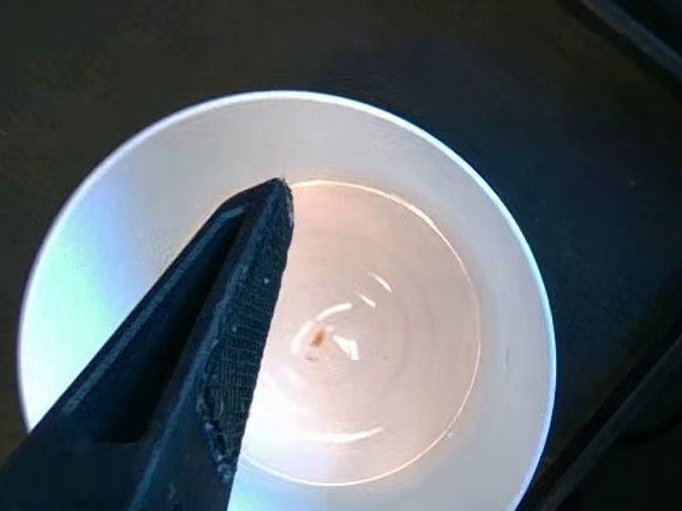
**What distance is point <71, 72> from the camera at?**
It's roughly 23.7 cm from the lens.

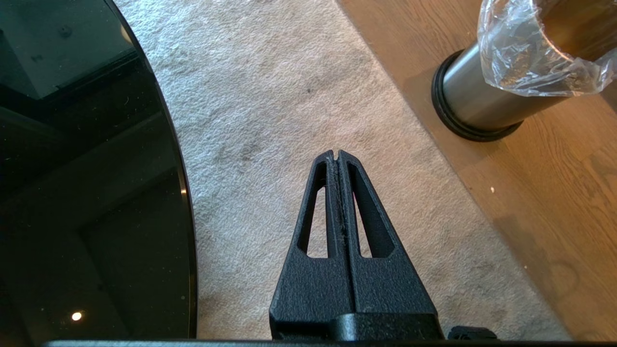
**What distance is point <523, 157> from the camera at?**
It's roughly 72.3 cm from the lens.

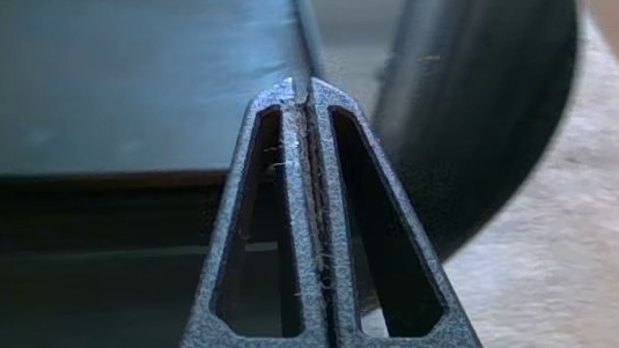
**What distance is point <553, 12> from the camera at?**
It's roughly 63.9 cm from the lens.

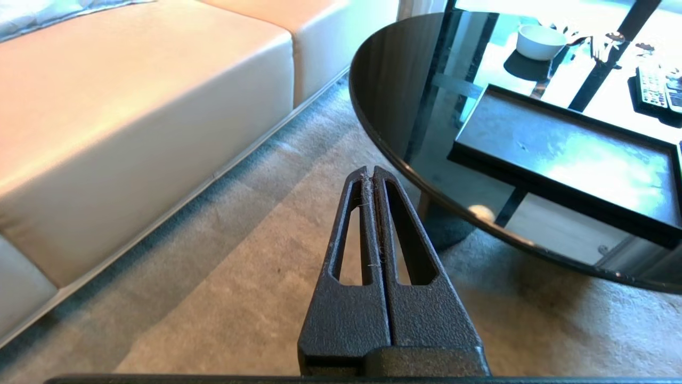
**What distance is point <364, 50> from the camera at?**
It's roughly 82.7 cm from the lens.

